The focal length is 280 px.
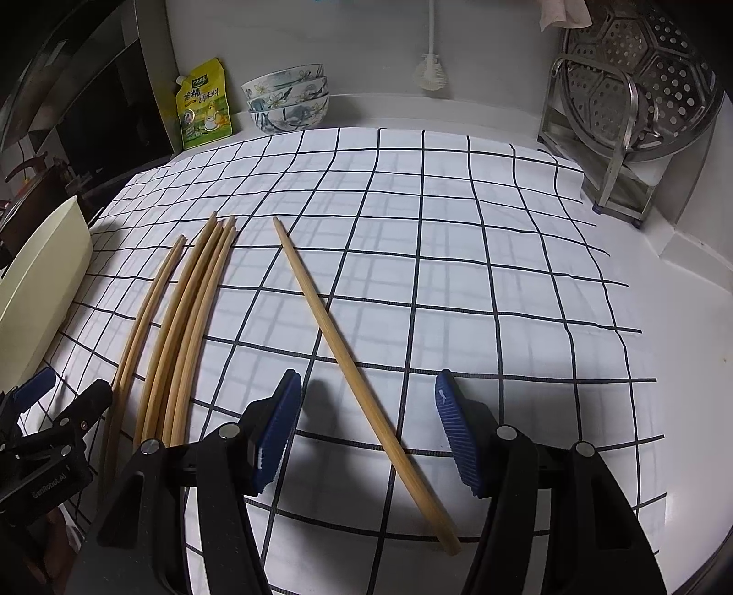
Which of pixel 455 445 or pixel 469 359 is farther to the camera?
pixel 469 359

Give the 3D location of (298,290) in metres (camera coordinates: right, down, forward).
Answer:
(-0.041, -0.013, 0.164)

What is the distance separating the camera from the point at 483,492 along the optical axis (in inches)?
2.36

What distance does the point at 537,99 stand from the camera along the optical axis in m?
0.287

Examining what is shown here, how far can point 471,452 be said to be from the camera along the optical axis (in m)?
0.071

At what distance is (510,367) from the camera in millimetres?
127

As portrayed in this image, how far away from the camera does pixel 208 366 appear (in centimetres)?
13.6

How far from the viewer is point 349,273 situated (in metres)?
0.170

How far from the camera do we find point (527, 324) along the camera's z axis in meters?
0.140

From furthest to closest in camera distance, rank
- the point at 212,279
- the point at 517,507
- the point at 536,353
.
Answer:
1. the point at 212,279
2. the point at 536,353
3. the point at 517,507

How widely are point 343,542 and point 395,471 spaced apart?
0.128 feet

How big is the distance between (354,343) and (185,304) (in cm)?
11.6

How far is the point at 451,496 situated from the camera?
0.095 meters

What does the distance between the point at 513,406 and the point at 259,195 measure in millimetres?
262

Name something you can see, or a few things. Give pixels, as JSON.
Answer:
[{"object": "steamer tray", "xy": [642, 115]}]

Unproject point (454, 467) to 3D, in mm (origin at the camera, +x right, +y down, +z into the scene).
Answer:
(37, 66, 103)

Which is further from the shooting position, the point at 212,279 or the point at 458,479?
the point at 212,279

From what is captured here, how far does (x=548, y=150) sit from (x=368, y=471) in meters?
0.460
